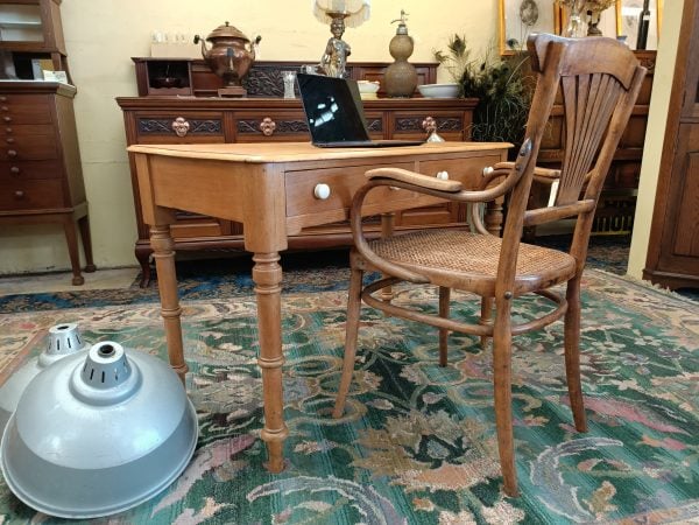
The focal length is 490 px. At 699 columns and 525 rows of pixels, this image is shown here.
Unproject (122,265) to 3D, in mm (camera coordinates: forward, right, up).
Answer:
(3246, -1486, -19)

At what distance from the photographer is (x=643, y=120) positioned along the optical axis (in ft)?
11.4

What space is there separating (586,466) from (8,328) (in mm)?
2305

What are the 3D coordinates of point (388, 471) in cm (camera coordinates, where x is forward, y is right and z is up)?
(123, 10, -52)

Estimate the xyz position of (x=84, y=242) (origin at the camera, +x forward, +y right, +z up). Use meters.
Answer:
(3.08, -1.65, 0.13)

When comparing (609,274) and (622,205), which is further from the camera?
(622,205)

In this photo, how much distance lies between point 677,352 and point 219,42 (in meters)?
2.62

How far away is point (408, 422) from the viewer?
4.73ft

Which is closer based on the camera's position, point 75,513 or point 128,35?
point 75,513

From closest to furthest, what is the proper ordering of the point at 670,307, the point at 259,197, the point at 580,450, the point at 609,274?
1. the point at 259,197
2. the point at 580,450
3. the point at 670,307
4. the point at 609,274

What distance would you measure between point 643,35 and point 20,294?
13.9 feet

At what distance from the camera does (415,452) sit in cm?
131

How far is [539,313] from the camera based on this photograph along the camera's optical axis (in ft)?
7.50

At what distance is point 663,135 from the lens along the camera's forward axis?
8.32ft

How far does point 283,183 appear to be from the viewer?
1.08 metres

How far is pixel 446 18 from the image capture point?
3.31m

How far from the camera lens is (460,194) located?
3.54 ft

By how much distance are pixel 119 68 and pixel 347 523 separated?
9.60ft

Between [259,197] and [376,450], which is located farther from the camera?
[376,450]

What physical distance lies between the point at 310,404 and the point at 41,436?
2.38 ft

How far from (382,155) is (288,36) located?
2.25m

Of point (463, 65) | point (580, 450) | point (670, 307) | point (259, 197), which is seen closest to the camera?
point (259, 197)

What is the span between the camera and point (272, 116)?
2699 mm
